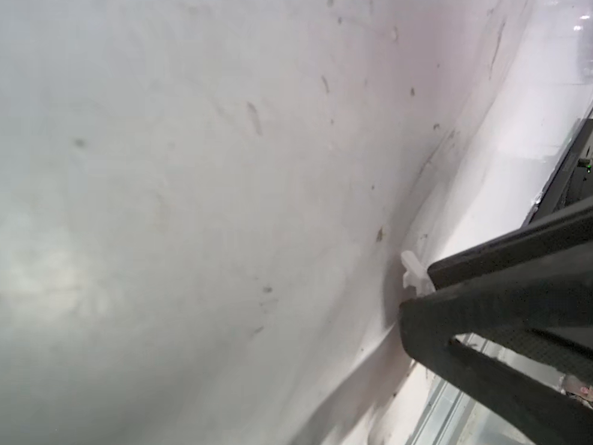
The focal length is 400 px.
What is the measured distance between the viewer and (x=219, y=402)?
6.8 cm

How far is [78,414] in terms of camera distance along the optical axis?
0.05 metres

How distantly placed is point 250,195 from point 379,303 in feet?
0.20

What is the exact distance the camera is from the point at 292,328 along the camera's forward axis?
0.08m

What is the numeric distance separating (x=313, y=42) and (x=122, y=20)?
28 mm

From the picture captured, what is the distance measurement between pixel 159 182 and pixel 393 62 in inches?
2.13

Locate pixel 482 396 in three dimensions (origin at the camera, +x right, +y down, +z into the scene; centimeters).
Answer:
(4.7, 4.1, 9.4)

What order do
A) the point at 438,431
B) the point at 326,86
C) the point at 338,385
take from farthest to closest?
the point at 438,431
the point at 338,385
the point at 326,86

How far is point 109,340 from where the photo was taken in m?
0.05

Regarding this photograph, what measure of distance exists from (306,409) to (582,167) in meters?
0.33

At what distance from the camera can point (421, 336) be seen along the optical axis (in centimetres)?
10.5

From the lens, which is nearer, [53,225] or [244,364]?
[53,225]

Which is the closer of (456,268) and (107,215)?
(107,215)

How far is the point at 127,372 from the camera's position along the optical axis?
0.176ft

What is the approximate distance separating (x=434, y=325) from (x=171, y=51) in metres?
0.08

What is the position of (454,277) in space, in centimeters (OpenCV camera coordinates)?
(4.6, 1.5, 11.1)

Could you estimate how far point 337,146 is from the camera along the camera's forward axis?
0.07 m

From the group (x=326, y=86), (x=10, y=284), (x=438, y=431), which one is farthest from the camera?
(x=438, y=431)

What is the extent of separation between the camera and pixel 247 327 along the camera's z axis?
70mm

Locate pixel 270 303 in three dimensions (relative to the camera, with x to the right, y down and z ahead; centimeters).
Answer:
(-0.4, 1.4, 7.3)

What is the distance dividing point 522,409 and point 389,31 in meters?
0.08

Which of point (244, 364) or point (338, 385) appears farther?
point (338, 385)

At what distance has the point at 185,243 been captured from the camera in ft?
0.18
